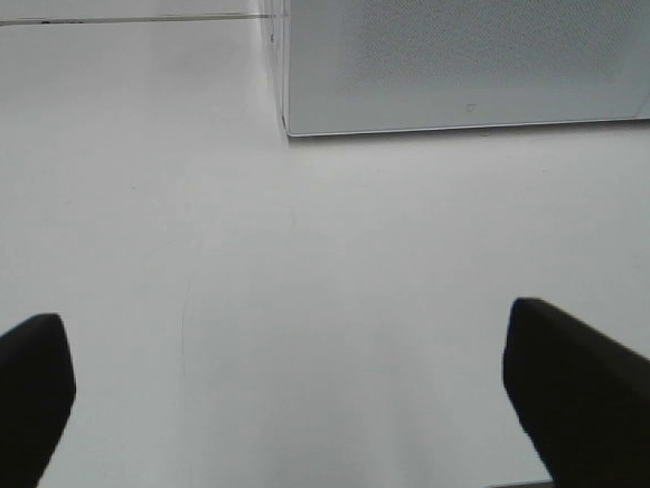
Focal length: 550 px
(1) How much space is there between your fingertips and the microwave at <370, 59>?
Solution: ~41.2 centimeters
